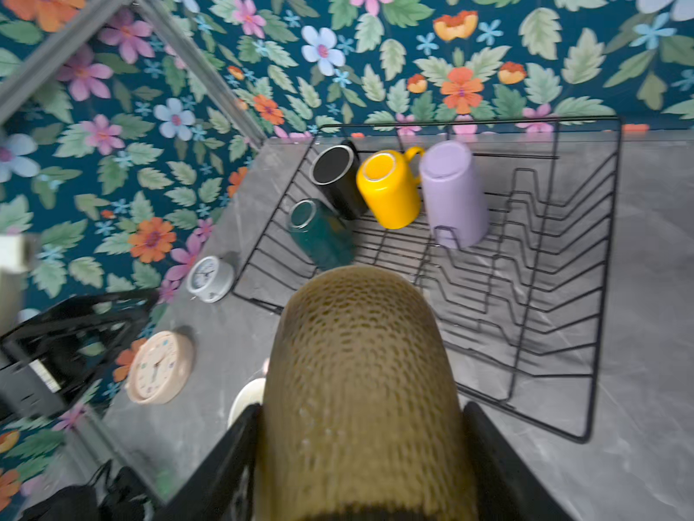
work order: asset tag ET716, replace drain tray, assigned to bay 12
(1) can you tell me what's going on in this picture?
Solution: a gripper is holding a brownish, dimpled rounded object over a grey counter with a rack of cups, a couple of small clocks and a floral wall behind.
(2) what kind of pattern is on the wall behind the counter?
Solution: colorful flowers and leaves
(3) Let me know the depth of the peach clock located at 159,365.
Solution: 58.6 centimetres
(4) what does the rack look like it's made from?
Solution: black metal wire
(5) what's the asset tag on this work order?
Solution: ET716
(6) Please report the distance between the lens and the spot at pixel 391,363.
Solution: 7.9 centimetres
